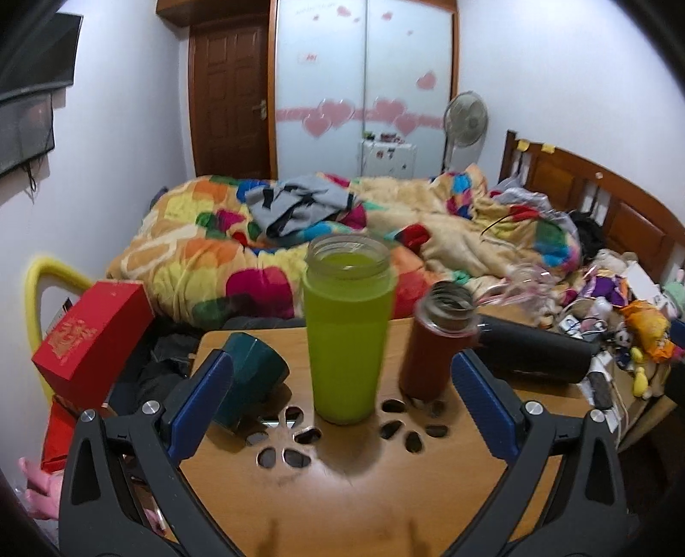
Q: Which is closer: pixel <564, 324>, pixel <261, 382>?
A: pixel <261, 382>
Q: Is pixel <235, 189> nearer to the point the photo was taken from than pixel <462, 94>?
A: yep
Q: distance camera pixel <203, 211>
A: 0.824m
